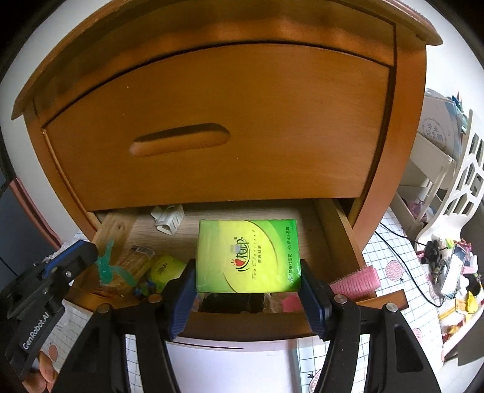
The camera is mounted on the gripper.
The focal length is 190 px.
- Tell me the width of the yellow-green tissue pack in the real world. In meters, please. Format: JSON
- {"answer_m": 0.043}
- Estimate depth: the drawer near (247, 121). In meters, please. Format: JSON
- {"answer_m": 0.138}
